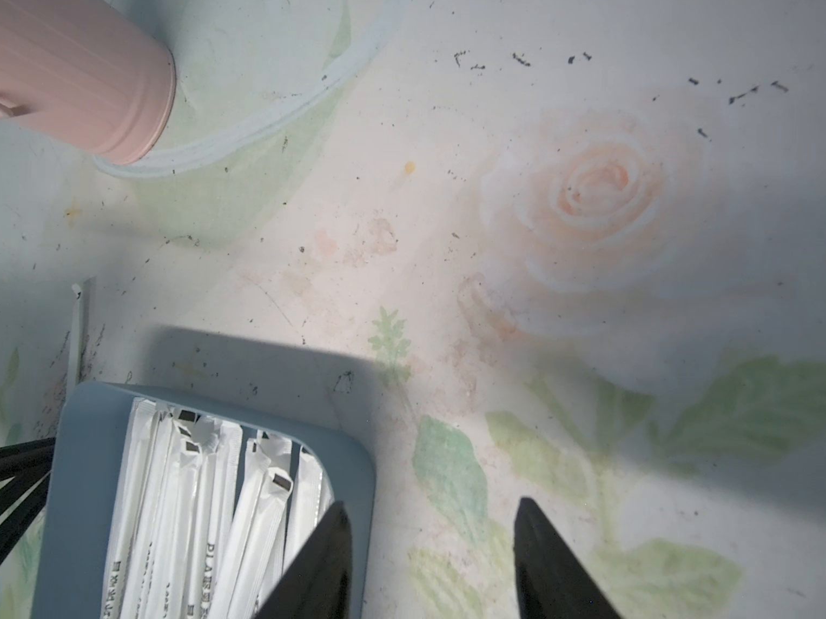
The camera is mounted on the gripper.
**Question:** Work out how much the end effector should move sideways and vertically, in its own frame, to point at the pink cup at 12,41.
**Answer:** left: 218 millimeters, up: 118 millimeters

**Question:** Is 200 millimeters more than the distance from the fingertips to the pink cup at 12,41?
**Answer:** nope

